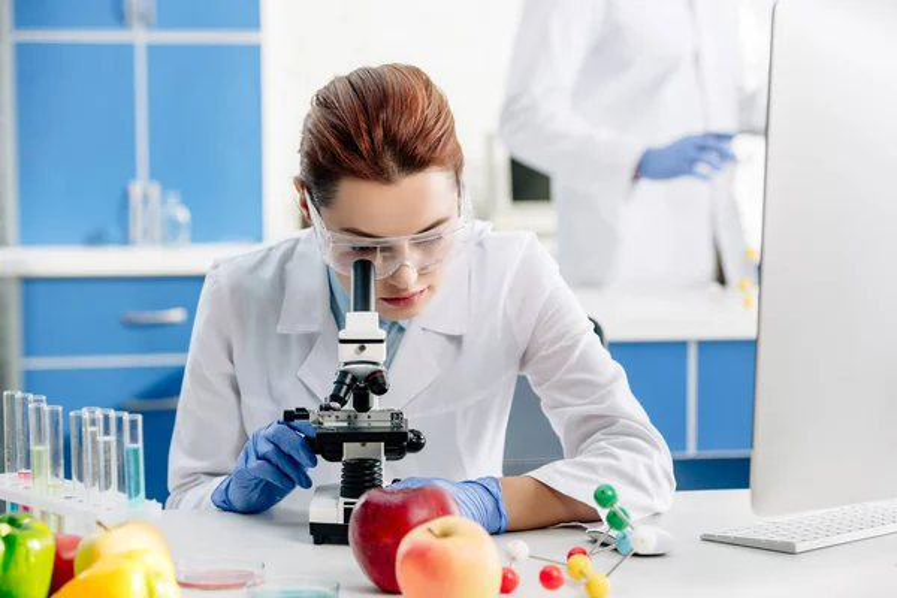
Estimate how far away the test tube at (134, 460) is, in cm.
144.2
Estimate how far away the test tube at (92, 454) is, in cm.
145.4
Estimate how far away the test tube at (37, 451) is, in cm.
150.3
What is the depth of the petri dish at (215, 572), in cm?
121.0
